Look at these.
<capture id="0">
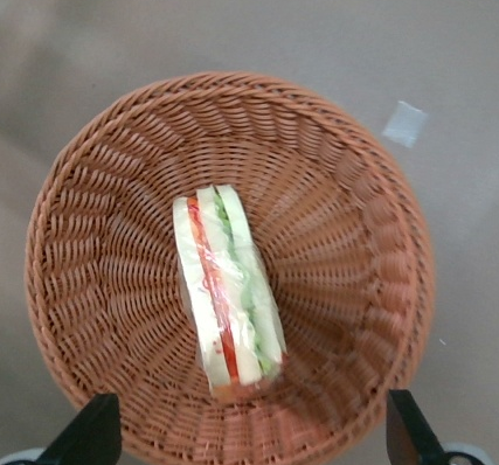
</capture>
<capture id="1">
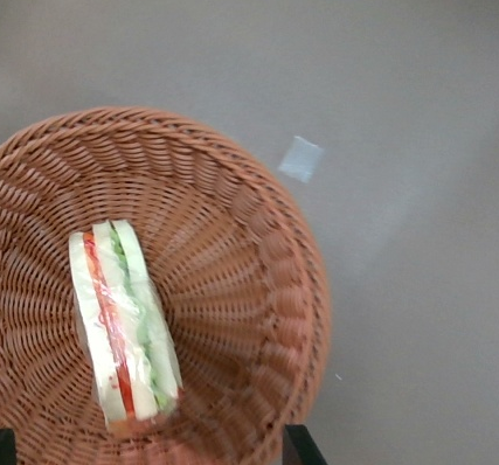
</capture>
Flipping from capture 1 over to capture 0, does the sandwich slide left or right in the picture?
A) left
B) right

B

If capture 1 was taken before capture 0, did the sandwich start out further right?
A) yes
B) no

B

